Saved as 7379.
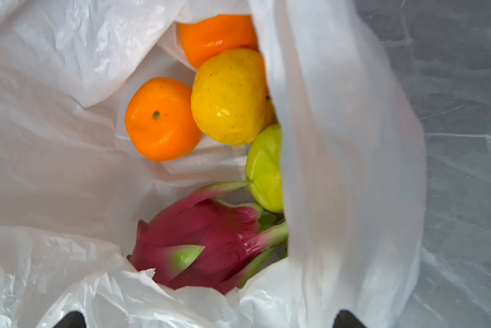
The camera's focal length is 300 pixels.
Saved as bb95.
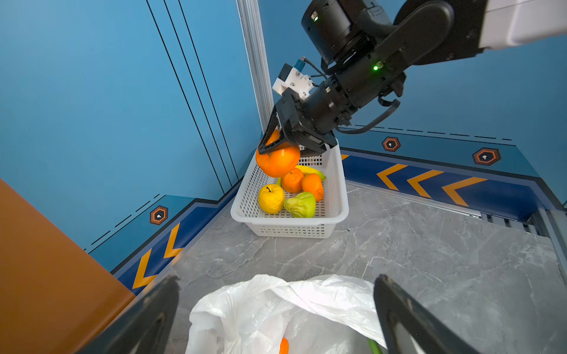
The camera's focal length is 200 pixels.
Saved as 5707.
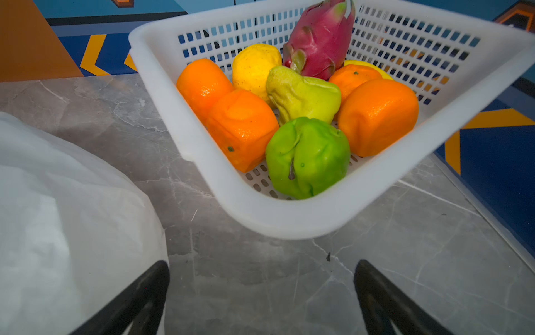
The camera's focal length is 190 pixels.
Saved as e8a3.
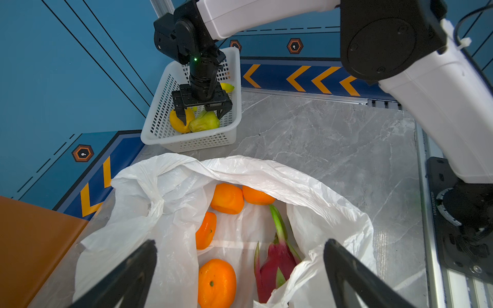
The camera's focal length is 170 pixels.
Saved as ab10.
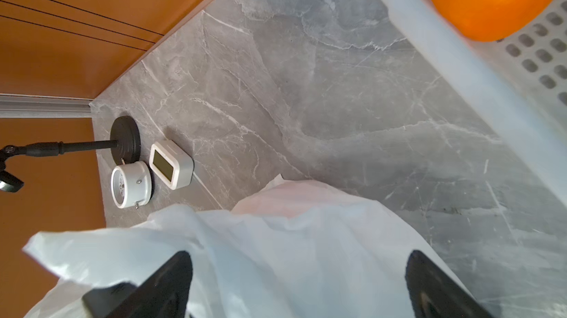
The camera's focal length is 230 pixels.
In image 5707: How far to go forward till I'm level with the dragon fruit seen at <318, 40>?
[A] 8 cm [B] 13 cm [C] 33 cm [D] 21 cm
D
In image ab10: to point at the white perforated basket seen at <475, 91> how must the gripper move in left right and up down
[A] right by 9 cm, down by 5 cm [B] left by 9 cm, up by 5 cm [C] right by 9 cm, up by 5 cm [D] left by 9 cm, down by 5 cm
C
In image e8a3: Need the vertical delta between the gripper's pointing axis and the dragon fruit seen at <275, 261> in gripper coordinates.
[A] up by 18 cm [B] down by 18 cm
B
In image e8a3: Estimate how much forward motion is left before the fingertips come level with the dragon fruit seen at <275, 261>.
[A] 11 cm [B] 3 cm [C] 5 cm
A
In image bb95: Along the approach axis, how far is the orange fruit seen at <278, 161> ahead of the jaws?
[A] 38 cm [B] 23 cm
B
